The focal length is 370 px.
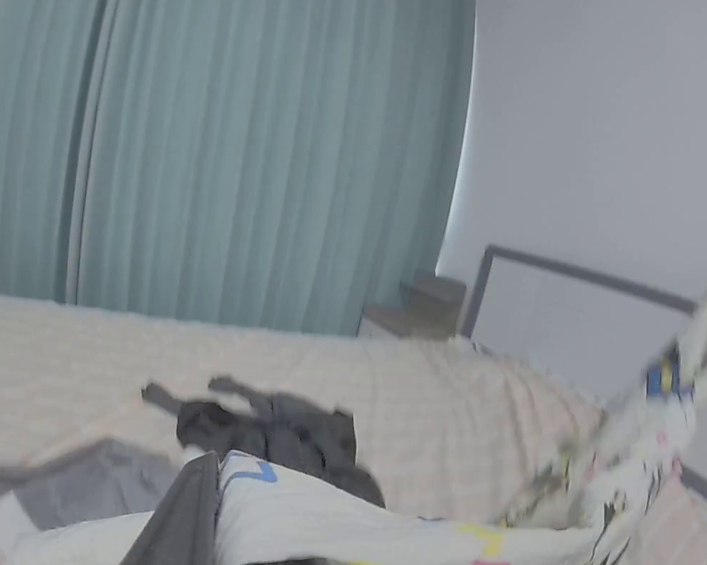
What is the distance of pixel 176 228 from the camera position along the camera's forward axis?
1.277 m

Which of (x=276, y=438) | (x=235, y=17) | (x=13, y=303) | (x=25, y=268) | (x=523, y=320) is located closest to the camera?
(x=276, y=438)

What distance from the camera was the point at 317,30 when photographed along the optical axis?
137.4 cm

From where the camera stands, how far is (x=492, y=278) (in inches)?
66.86

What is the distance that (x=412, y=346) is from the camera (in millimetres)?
1506

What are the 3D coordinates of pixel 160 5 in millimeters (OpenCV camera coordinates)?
(-625, -1036, 1010)

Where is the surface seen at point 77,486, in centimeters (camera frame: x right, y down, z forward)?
(-30.4, 25.3, 31.6)

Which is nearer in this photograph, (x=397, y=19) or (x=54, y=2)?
(x=54, y=2)

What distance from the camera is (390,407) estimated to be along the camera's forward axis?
955mm

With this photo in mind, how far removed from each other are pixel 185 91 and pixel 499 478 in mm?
1501

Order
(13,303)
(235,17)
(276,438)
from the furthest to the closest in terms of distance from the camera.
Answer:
(235,17), (13,303), (276,438)

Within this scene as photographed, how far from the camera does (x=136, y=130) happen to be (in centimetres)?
109.7

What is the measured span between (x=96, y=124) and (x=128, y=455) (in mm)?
1152

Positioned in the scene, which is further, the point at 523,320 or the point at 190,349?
the point at 523,320

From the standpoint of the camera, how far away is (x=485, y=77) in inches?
70.51

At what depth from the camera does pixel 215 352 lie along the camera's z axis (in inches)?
37.88

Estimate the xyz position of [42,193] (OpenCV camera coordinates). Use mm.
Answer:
(-1064, -323, 955)

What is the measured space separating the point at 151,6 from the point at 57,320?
1.182 meters

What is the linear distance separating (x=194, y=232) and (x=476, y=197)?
133.8 cm

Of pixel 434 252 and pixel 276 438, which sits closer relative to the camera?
pixel 276 438

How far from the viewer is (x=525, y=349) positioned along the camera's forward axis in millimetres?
1493

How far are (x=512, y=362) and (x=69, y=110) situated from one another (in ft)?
5.767

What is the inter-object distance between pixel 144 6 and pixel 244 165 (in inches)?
28.91
